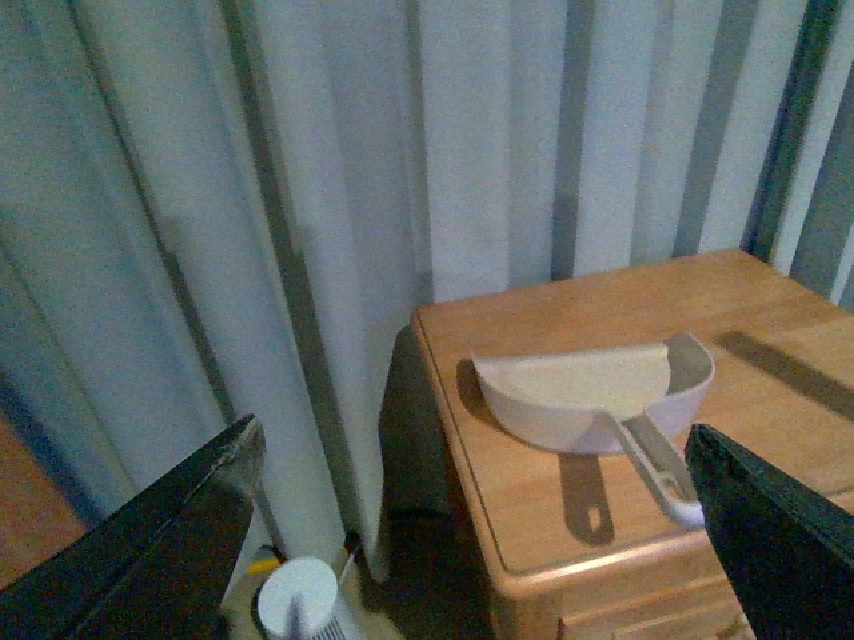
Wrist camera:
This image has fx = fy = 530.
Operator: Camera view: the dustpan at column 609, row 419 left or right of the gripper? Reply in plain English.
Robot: Relative to my fingers, the dustpan at column 609, row 419 is on my right.
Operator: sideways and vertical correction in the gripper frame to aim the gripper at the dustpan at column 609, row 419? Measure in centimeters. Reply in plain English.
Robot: To line the gripper up with the dustpan at column 609, row 419 in its own frame, it should move 13.6cm right and 20.4cm down.
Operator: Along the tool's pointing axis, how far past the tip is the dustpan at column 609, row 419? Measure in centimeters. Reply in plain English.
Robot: The approach depth from the fingertips to the dustpan at column 609, row 419 is about 25.0cm.
